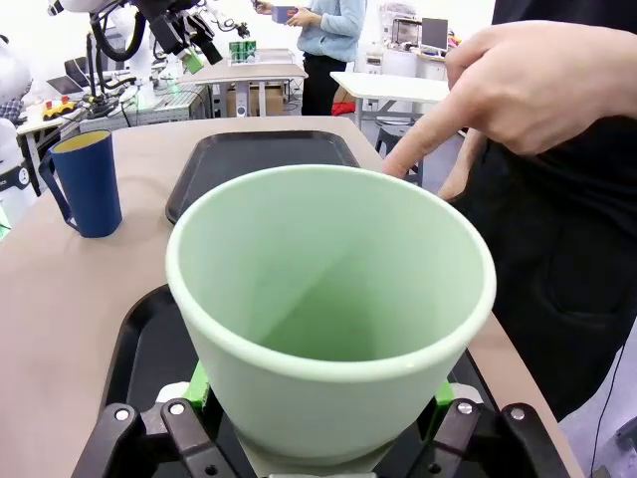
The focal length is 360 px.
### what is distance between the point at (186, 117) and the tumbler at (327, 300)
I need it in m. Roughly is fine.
around 1.7 meters

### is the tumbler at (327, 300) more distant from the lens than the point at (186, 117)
nope

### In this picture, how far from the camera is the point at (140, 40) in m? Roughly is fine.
around 0.5 meters

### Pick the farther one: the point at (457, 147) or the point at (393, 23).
the point at (393, 23)

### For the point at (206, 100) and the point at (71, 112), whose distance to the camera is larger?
the point at (206, 100)

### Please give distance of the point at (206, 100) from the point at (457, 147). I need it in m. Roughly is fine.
around 2.5 meters

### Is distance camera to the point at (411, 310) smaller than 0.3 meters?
yep

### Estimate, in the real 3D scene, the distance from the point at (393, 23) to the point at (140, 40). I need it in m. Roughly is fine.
around 4.6 meters

